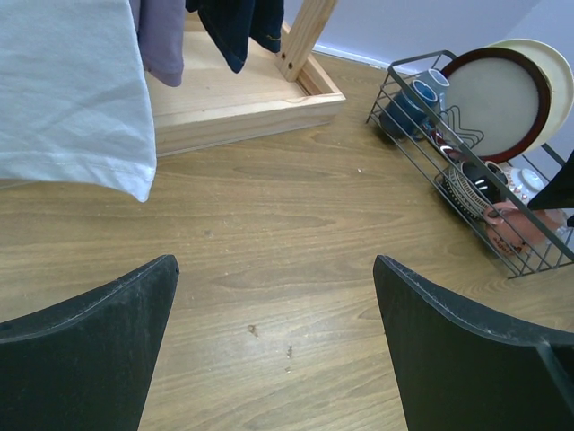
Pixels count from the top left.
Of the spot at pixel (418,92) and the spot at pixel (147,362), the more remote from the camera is the spot at pixel (418,92).
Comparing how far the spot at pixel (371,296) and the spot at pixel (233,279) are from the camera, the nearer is the spot at pixel (233,279).
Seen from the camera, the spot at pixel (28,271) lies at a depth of 29.8 cm.
